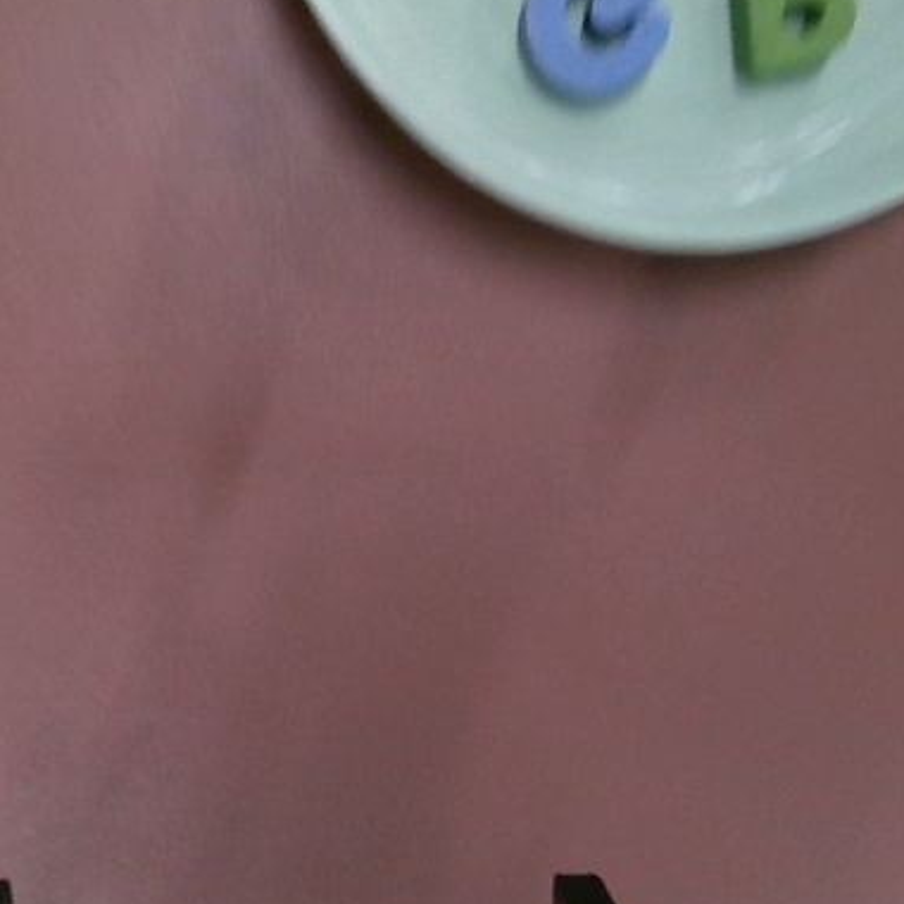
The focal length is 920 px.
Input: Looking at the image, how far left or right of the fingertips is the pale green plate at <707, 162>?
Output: Should be 9.4 centimeters to the right.
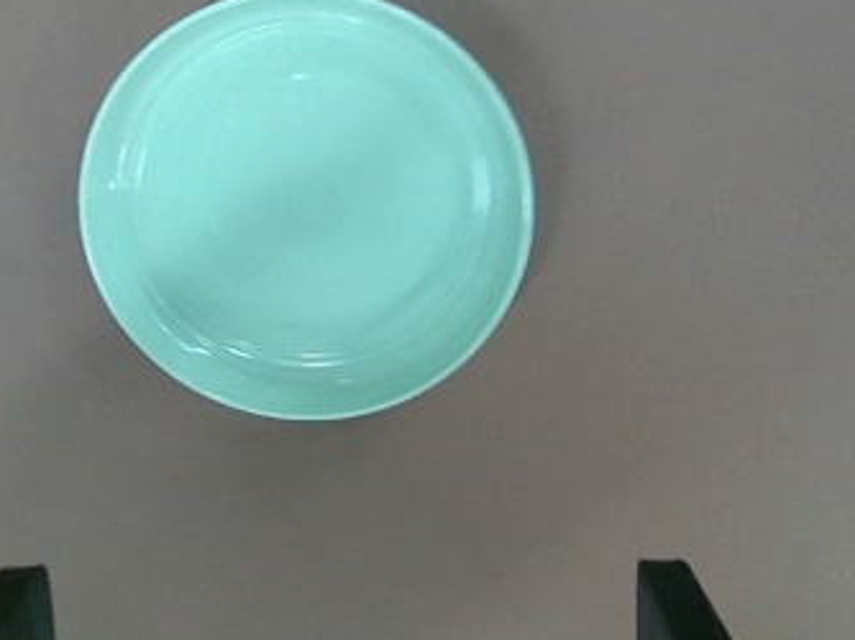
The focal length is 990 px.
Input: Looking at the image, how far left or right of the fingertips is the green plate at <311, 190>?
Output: Should be 3.2 centimeters to the left.
